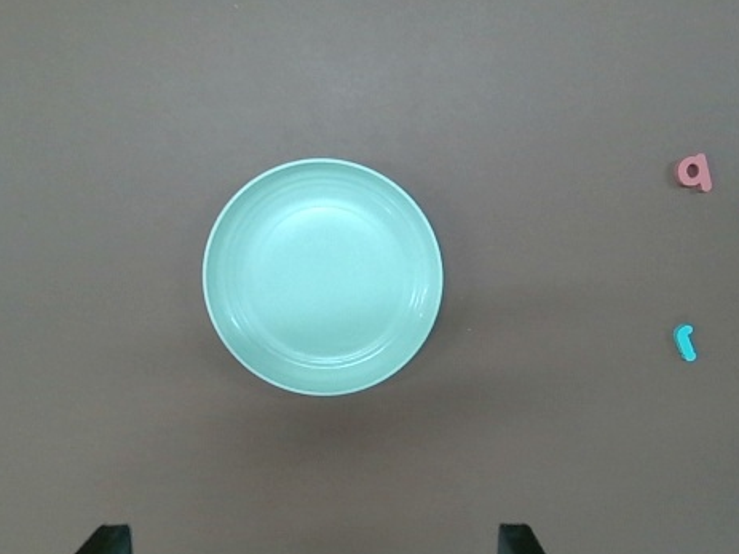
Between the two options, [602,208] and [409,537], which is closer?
[602,208]

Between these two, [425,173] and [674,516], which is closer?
[425,173]

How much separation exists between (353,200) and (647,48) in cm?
26.8

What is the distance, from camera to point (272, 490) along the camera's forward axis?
56.0cm

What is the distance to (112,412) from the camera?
547 millimetres

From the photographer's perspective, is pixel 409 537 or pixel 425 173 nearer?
pixel 425 173

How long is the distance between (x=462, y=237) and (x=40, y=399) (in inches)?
15.82

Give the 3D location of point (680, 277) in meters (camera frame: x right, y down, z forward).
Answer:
(0.269, 0.000, 0.539)

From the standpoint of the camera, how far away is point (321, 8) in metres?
0.50

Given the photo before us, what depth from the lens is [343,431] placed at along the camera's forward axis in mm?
553

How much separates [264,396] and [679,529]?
16.05 inches

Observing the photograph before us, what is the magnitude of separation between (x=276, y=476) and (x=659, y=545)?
36.7 cm

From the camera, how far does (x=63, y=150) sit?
1.684 feet

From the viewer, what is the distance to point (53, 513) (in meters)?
0.56

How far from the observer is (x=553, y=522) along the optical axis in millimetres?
570

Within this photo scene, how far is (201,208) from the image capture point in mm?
523

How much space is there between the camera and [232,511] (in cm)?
56.3

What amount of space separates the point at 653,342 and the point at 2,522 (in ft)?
2.04

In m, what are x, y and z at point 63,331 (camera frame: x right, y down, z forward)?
(-0.270, 0.048, 0.535)

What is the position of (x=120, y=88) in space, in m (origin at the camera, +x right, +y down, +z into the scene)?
(-0.204, -0.154, 0.508)

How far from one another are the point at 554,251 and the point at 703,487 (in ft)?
0.87
